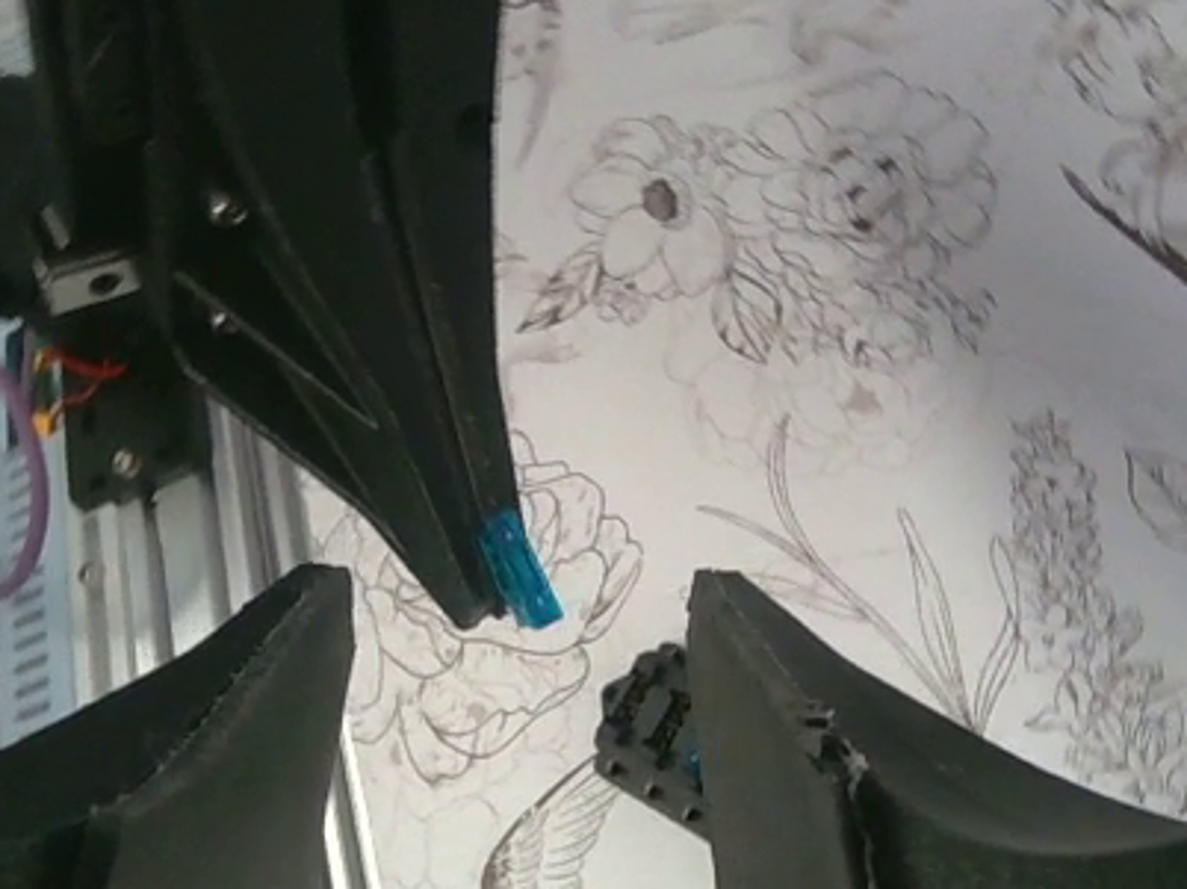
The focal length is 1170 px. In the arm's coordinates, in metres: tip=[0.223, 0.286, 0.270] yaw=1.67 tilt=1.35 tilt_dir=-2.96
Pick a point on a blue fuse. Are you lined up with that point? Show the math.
Blue fuse: pixel (521, 577)
Going straight down, the gripper lands at: (785, 851)
Gap right in the image ≈ -0.008 m
Gap up in the image ≈ 0.016 m
Image right, in the arm's axes = (cos(yaw), sin(yaw)) = (cos(1.67), sin(1.67)) = (-0.099, 0.995)
Image up, in the arm's axes = (-sin(yaw), cos(yaw)) = (-0.995, -0.099)
Move = gap right * image right + gap up * image up = -0.008 * (-0.099, 0.995) + 0.016 * (-0.995, -0.099) = (-0.015, -0.010) m
Target = tip + move = (0.223, 0.286) + (-0.015, -0.010) = (0.208, 0.276) m
Distance to move = sqrt((-0.015)^2 + (-0.010)^2) = 0.018 m
Lined up (within 0.02 m)? 0.018 < 0.02, so yes
